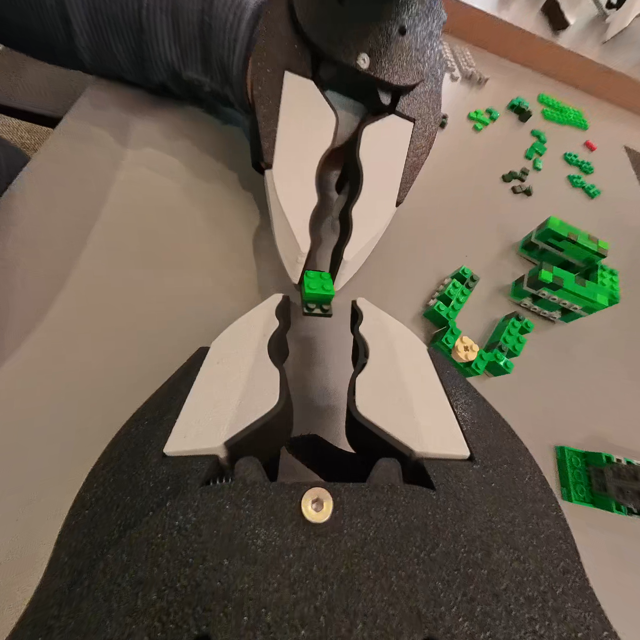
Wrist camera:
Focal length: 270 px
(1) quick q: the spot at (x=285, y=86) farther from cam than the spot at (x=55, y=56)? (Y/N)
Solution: N
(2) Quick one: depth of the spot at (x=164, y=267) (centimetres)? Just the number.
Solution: 16.3
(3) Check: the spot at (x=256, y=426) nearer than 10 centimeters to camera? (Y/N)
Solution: Y
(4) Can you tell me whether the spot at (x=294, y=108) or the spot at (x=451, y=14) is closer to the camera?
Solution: spot at (x=294, y=108)
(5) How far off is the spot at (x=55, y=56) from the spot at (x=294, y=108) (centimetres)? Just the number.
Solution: 21.2
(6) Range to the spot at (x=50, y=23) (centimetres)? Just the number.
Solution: 17.1
